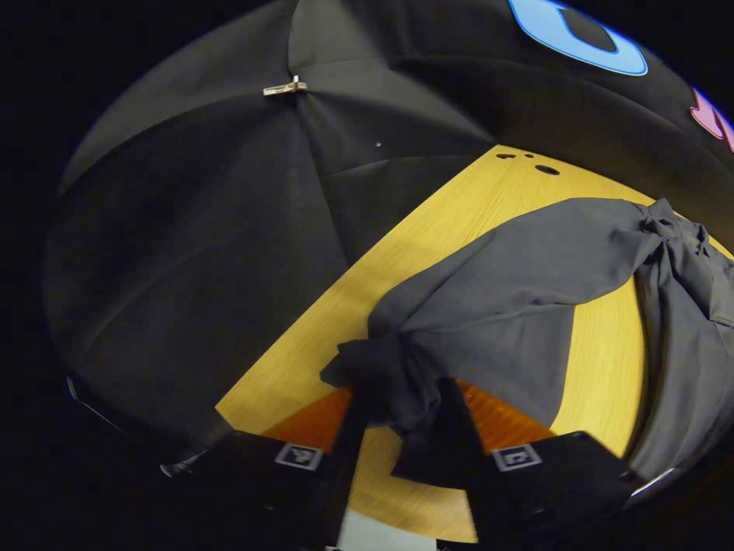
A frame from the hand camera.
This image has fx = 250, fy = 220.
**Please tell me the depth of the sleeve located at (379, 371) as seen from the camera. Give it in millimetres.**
144 mm

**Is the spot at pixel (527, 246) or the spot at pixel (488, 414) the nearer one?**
The spot at pixel (488, 414)

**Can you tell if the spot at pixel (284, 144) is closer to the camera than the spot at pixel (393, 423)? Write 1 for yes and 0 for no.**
0

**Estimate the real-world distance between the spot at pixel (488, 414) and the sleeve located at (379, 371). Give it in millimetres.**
75 mm

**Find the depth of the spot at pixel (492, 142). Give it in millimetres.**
515 mm

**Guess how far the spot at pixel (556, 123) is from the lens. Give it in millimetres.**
332 mm

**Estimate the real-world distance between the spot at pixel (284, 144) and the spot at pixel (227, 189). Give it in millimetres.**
166 mm

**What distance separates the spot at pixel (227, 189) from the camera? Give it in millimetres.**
433 mm

